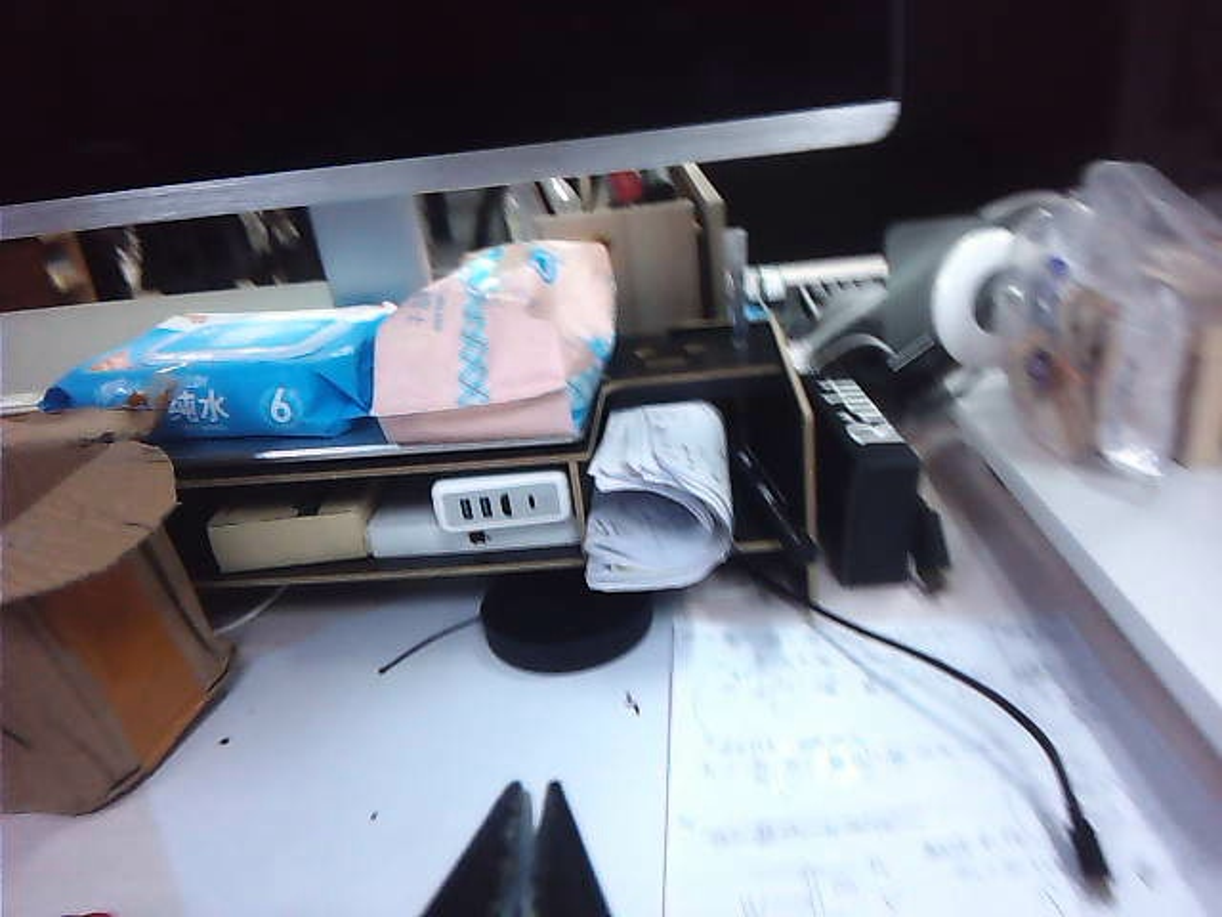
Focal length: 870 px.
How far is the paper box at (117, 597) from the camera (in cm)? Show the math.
Physical size ≈ 16.7 cm
Opposite edges: (117, 444), (117, 797)
Size in pixels = 797 − 444 = 353 px
Depth = focal length × physical size / size in pixels = 870 × 16.7 / 353 = 41.2 cm
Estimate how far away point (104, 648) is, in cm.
39.6
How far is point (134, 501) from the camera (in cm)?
38.0
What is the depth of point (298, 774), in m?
0.421
